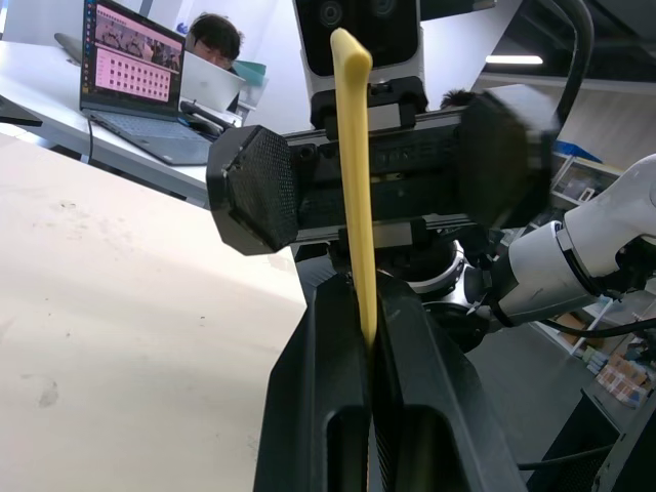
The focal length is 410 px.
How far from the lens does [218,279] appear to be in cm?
44.9

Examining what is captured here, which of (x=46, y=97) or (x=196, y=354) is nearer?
(x=196, y=354)

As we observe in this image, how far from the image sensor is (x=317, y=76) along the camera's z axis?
0.488 feet

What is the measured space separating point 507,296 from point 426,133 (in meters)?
0.206

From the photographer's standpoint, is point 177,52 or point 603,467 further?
point 177,52

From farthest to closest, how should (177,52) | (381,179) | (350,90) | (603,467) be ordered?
(177,52) → (603,467) → (381,179) → (350,90)

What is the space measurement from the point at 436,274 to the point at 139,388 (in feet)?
0.694

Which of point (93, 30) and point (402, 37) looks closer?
point (402, 37)

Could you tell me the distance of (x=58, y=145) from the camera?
77.6cm

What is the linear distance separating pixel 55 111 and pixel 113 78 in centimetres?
15.6

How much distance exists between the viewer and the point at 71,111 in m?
0.823

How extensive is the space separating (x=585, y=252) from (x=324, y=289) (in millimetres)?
241

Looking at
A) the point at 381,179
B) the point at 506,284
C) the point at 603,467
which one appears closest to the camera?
the point at 381,179

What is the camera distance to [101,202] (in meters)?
0.485

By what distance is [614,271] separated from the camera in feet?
0.784

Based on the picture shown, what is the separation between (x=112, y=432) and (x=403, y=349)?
23.4 centimetres

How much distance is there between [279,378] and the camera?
0.065 m

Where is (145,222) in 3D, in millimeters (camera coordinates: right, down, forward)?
(-210, -30, 487)

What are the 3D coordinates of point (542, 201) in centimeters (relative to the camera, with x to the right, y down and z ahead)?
(4.7, -1.0, 8.4)

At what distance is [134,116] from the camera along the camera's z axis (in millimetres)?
954

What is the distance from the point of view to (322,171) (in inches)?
5.53

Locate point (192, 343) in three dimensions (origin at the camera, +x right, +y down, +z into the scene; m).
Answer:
(-0.105, 0.079, 0.333)

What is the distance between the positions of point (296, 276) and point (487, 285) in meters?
0.302
